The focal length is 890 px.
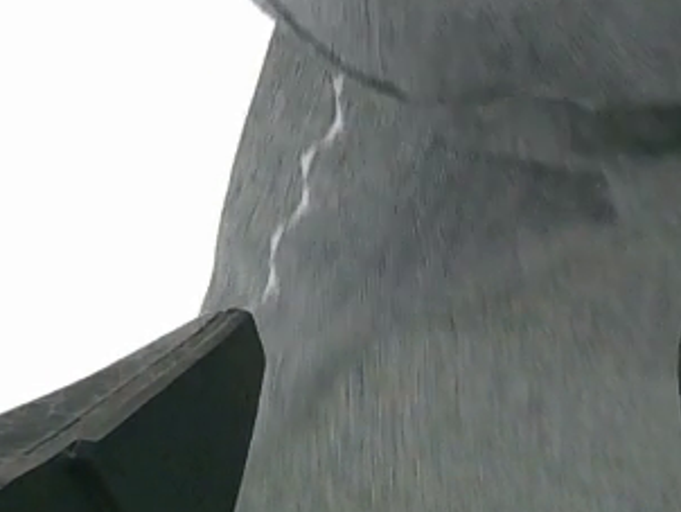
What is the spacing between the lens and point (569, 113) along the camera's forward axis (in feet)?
0.67

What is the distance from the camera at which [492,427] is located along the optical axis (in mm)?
249

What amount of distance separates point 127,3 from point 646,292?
6.14 inches

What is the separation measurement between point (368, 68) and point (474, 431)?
0.11 meters

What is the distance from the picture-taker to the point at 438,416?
0.25 m

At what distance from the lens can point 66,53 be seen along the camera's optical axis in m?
0.26

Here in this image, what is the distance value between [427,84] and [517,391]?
0.09 metres

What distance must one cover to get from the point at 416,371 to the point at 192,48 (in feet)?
0.35

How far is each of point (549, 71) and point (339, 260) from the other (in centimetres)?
8.3

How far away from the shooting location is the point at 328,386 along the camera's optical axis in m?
0.26

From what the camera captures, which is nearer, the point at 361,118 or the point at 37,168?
the point at 361,118

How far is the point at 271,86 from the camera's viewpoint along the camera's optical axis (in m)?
0.24

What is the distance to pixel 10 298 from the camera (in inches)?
11.27

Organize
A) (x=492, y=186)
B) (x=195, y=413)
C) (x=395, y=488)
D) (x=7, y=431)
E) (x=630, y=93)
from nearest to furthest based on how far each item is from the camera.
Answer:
(x=7, y=431) < (x=195, y=413) < (x=630, y=93) < (x=492, y=186) < (x=395, y=488)

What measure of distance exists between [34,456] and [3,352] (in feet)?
0.70

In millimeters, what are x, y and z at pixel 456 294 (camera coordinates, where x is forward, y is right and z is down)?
(241, 31, 10)

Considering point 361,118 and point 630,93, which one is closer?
point 630,93

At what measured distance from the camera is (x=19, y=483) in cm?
8.5

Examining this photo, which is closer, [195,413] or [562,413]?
[195,413]

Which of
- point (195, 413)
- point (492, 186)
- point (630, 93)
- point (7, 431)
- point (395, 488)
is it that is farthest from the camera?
point (395, 488)

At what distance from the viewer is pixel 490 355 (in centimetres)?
24.4

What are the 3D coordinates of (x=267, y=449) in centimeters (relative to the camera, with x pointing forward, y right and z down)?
(26.8, -2.1, 5.6)

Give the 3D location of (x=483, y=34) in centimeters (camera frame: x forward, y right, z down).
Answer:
(18.5, 3.0, -4.7)
